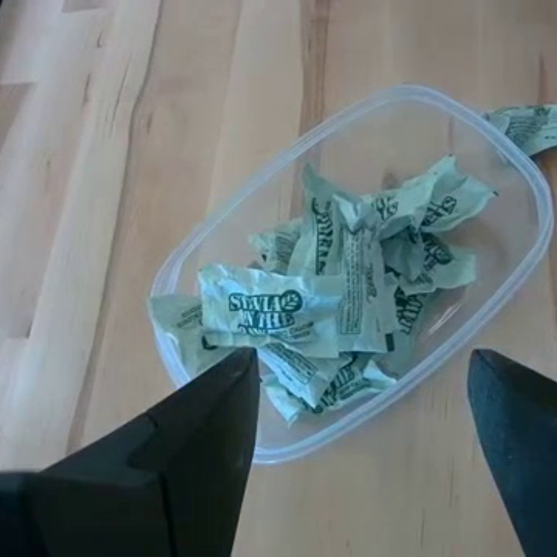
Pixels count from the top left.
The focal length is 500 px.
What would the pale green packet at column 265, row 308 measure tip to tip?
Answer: 4.9 centimetres
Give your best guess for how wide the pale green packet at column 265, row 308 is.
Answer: 2.5 centimetres
